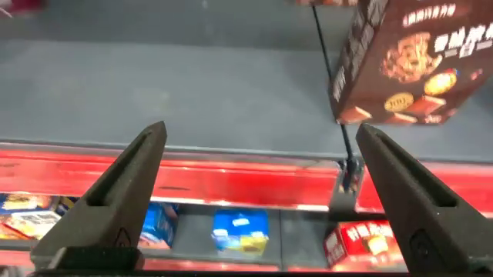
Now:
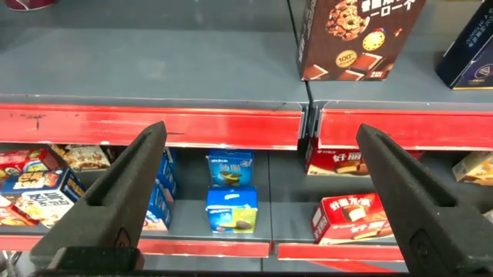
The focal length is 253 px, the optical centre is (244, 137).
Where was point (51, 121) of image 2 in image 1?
[26, 170]
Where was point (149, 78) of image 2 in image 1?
[147, 115]
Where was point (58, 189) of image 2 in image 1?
[51, 210]
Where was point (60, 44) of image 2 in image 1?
[42, 63]
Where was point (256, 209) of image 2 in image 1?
[266, 238]
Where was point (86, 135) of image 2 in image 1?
[71, 186]
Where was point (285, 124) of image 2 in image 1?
[316, 182]
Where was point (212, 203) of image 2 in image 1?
[219, 227]
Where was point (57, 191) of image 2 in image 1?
[51, 212]
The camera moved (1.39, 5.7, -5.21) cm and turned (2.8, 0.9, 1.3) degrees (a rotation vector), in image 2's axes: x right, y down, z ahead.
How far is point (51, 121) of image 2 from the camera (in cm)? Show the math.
In image 1: (26, 170)
Lens distortion: small
With the camera's turn undone = (26, 170) rotated by (-2.8, -0.9, -1.3) degrees = (18, 188)
Parallax in y = 188 - 121 = 67 px
Pixels from centre = 188 - 137 = 51 px
Depth = (focal length · move down - pixels from centre · move ahead) / parallax = (253 · 5.7 - 51 · (-5.21)) / 67 = (1442.1 - (-265.71)) / 67 = 1707.81 / 67 = 25.5 cm
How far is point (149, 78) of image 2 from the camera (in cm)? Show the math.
In image 1: (147, 115)
Lens distortion: small
With the camera's turn undone = (147, 115) rotated by (-2.8, -0.9, -1.3) degrees = (142, 130)
Parallax in y = 130 - 78 = 52 px
Pixels from centre = 130 - 137 = -7 px
Depth = (focal length · move down - pixels from centre · move ahead) / parallax = (253 · 5.7 - (-7) · (-5.21)) / 52 = (1442.1 - 36.47) / 52 = 1405.63 / 52 = 27.0 cm
